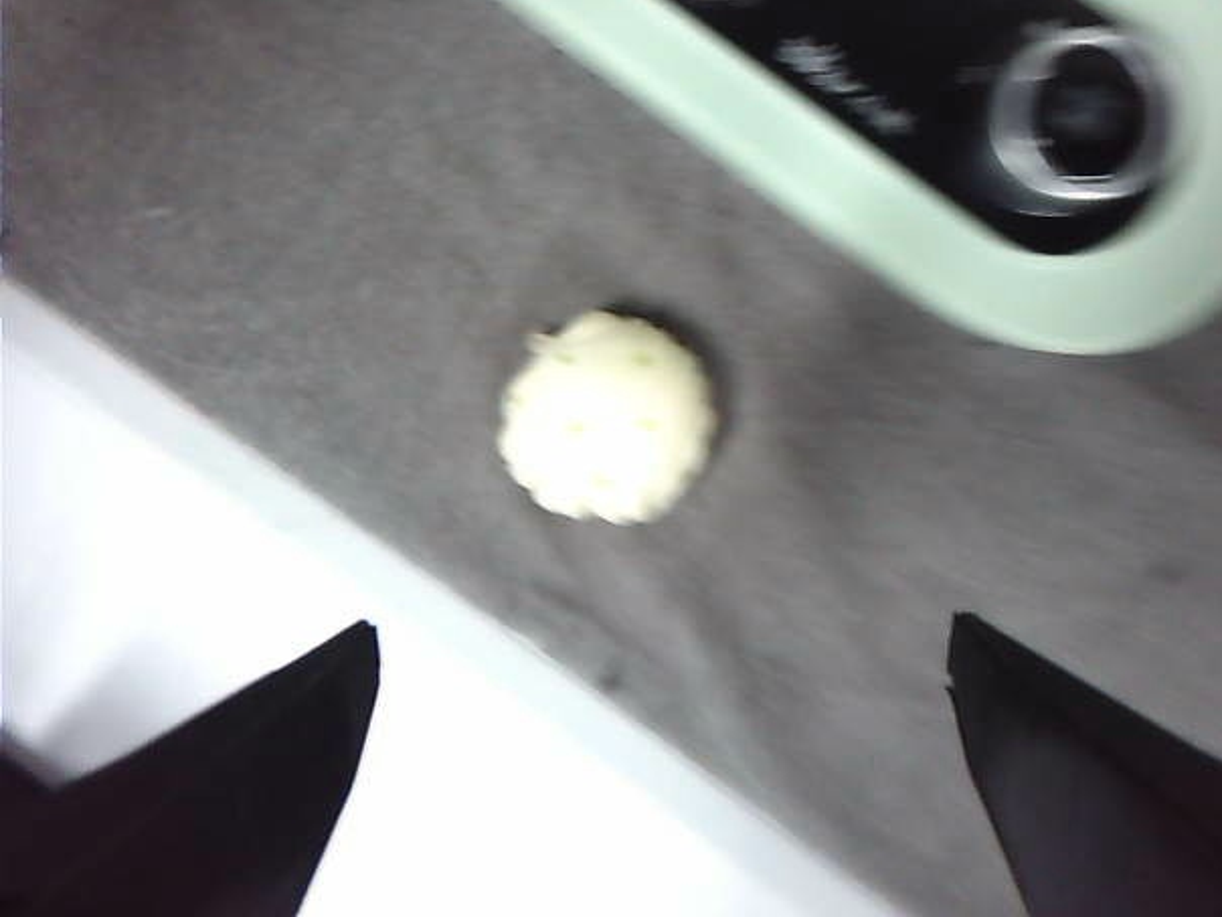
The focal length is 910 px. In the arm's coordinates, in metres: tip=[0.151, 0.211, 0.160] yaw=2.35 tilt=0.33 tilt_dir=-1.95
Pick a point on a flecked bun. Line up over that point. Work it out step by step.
Flecked bun: at (605, 415)
Where the gripper would land: (730, 499)
Error right in the picture ~ -0.031 m
Error up in the picture ~ 0.026 m
Picture right, in the arm's axes = (cos(yaw), sin(yaw)) = (cos(2.35), sin(2.35)) = (-0.703, 0.711)
Picture up, in the arm's axes = (-sin(yaw), cos(yaw)) = (-0.711, -0.703)
Move = error right * picture right + error up * picture up = -0.031 * (-0.703, 0.711) + 0.026 * (-0.711, -0.703) = (0.003, -0.040) m
Target = tip + move = (0.151, 0.211) + (0.003, -0.040) = (0.154, 0.171) m
Length of the move = sqrt(0.003**2 + (-0.040)**2) = 0.040 m
Already lined up (within 0.02 m)? 0.040 >= 0.02, so no
